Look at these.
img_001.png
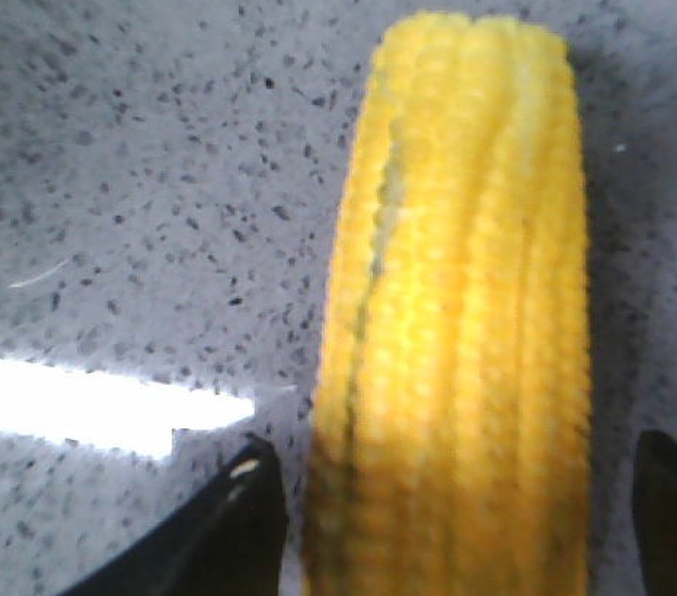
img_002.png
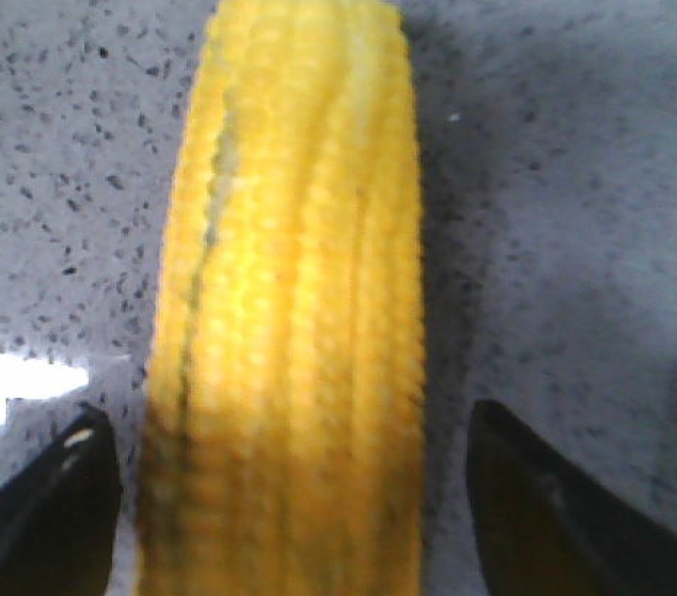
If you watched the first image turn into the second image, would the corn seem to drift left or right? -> left
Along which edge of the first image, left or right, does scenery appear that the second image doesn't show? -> left
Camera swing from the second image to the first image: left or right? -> left
